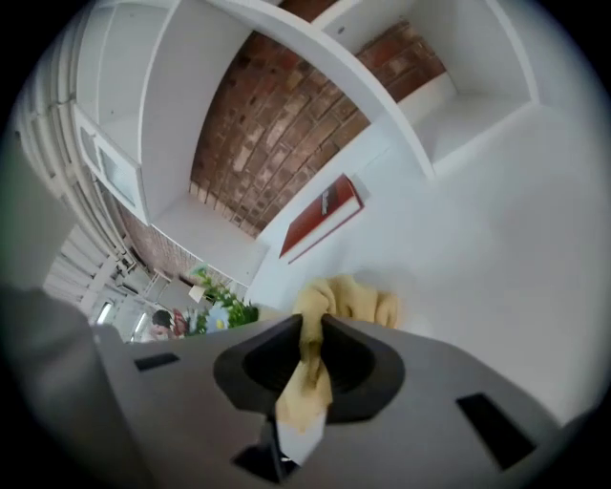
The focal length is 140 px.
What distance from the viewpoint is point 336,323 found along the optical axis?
8.6 centimetres

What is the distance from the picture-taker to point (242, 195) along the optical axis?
0.63 metres

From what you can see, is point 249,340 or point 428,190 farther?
point 428,190

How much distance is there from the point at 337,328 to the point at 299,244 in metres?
0.28

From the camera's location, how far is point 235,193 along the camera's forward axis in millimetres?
628

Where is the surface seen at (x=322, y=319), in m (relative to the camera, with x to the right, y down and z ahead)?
(0.008, 0.054, 0.096)

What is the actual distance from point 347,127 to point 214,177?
601 millimetres

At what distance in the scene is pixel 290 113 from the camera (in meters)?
0.37

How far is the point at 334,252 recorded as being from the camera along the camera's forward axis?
0.28 meters

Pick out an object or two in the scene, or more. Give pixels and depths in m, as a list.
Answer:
- red book (323, 215): 0.323 m

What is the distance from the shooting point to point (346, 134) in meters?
0.39

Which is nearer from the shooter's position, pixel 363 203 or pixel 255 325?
pixel 255 325

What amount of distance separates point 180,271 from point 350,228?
2.46 m

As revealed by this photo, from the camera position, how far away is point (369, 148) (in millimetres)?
348

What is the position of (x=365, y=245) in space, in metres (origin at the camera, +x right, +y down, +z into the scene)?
(0.087, 0.004, 0.222)

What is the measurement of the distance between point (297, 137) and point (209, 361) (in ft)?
1.83

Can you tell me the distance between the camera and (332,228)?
1.039 ft

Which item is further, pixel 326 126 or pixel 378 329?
pixel 326 126
